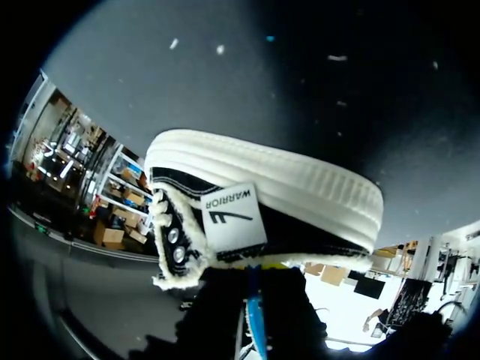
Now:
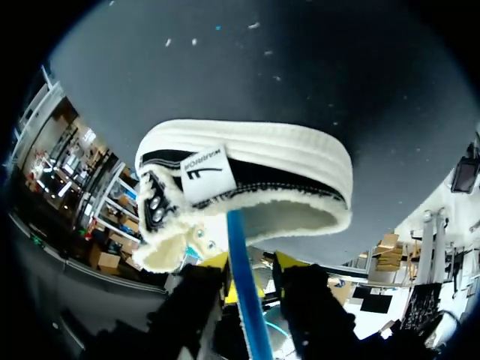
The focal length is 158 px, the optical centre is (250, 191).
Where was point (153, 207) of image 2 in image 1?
[172, 240]
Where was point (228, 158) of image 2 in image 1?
[259, 204]
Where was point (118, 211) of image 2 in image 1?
[121, 186]
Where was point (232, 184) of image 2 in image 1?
[263, 238]
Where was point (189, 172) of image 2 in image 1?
[212, 213]
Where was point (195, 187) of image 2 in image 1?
[219, 234]
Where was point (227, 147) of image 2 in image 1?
[258, 188]
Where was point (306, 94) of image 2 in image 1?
[364, 146]
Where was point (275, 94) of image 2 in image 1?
[326, 135]
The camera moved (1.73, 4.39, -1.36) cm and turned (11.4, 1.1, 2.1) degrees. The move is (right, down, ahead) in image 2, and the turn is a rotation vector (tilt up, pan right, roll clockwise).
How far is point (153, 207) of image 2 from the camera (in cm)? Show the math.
Same point in image 1: (172, 240)
Lens distortion: too large to triangulate
Depth ~ 10.7 cm
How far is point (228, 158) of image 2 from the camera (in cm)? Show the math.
Same point in image 1: (259, 204)
Lens distortion: small
With the camera's turn undone = (259, 204) rotated by (-11.4, -1.1, -2.1) degrees = (257, 236)
Parallax in y = 236 - 158 = 78 px
Pixels from centre = 236 - 191 = 45 px
Depth = (focal length * move down - pixels from centre * move ahead) / parallax = (158 * 4.39 - 45 * (-1.36)) / 78 = (693.62 - (-61.2)) / 78 = 754.82 / 78 = 9.7 cm
